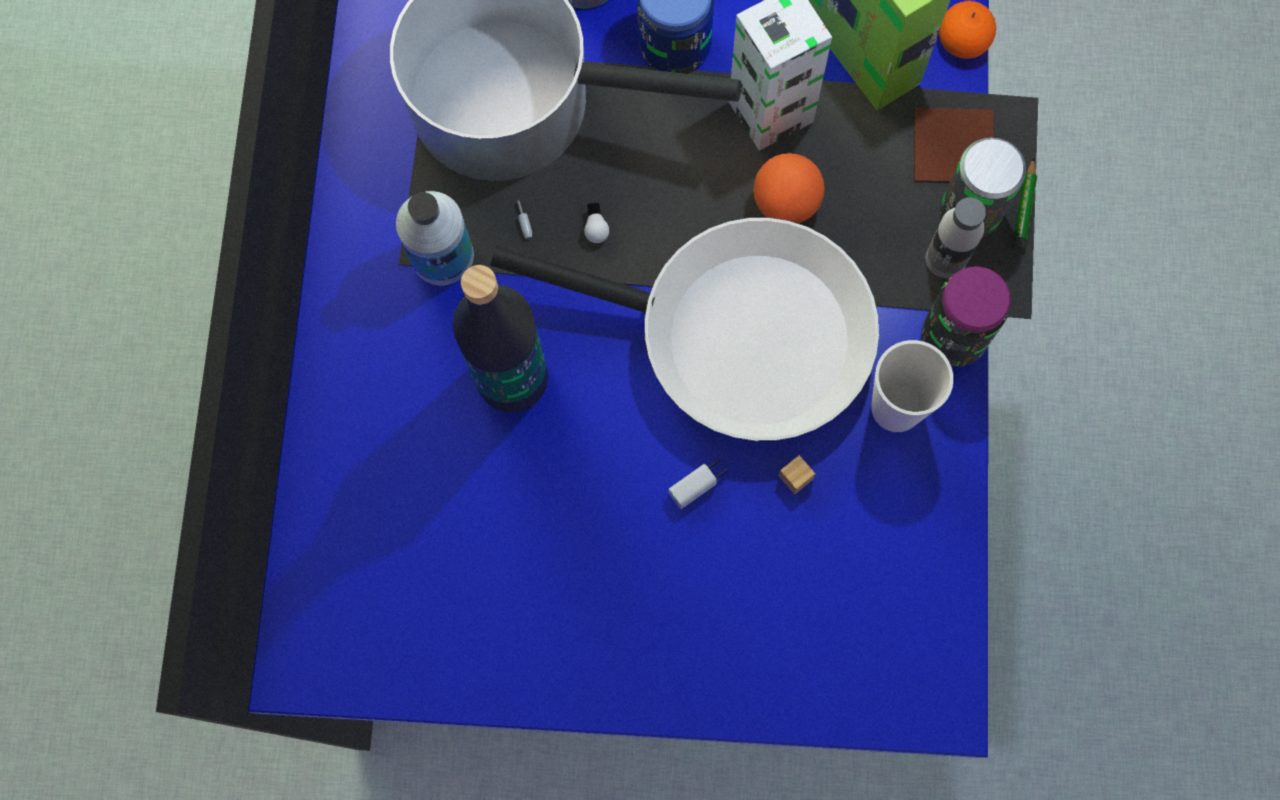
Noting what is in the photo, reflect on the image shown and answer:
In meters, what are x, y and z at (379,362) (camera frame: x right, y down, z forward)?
(-0.275, -0.040, 1.600)

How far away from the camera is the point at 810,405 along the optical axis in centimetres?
157.5

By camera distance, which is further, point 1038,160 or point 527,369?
point 1038,160

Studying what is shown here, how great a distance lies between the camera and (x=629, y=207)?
1.640 meters

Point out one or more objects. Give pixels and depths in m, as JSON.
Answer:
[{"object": "can", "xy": [987, 179], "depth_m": 1.511}, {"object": "pot", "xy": [509, 82], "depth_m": 1.676}]

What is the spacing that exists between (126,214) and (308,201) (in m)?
0.926

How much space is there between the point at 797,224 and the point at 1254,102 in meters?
1.379

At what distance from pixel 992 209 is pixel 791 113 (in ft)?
0.773

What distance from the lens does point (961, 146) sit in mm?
1648

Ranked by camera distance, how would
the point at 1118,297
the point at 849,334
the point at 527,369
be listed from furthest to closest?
the point at 1118,297, the point at 849,334, the point at 527,369

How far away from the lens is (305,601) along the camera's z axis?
1536 mm

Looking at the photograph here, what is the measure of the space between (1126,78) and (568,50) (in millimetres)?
1315

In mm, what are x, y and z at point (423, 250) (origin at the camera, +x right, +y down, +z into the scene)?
(-218, -150, 1524)

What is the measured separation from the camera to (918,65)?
161.3 cm

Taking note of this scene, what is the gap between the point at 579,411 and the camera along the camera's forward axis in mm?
1583

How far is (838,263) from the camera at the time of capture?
5.195 feet

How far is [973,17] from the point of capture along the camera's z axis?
1.631 meters

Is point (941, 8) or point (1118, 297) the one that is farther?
point (1118, 297)
